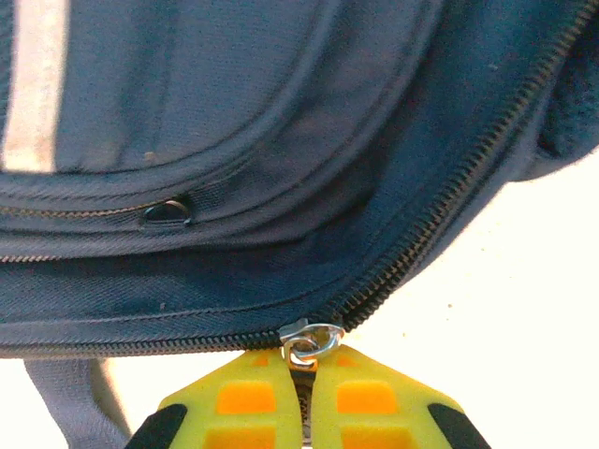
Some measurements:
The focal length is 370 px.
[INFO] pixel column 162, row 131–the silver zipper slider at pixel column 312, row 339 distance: 6.6 cm
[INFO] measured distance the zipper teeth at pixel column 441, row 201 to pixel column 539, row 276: 7.0 cm
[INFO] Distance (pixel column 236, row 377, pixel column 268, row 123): 6.7 cm
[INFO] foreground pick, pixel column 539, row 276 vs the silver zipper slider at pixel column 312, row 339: the silver zipper slider at pixel column 312, row 339
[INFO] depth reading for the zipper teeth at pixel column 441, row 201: 10.4 cm
